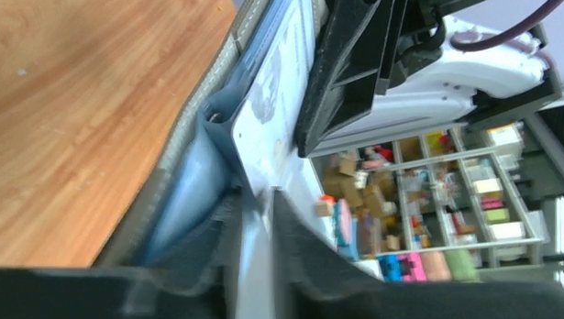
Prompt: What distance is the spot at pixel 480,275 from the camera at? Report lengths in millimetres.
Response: It's 4199 millimetres away.

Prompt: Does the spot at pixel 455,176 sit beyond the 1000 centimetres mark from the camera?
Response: no

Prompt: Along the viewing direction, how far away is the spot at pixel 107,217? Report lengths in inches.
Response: I'd say 12.5 inches.

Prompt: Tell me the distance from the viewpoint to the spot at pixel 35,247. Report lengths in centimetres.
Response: Around 25.3 centimetres.

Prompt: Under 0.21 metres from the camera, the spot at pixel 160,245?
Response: yes

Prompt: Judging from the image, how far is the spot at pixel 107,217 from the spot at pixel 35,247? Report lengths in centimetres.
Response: The distance is about 6.9 centimetres.

